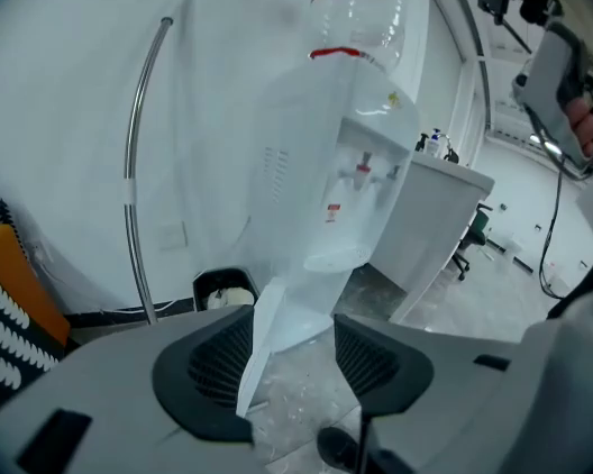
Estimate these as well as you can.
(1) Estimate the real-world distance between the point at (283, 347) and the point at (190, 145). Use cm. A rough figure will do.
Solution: Around 71 cm, point to point.
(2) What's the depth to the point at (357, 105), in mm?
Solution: The depth is 209 mm.
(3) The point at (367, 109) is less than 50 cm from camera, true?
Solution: yes
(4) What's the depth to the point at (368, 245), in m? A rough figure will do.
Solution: Its depth is about 0.48 m.
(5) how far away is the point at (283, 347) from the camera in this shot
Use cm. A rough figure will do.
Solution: Roughly 57 cm.
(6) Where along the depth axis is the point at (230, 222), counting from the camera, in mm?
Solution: Roughly 526 mm from the viewpoint.
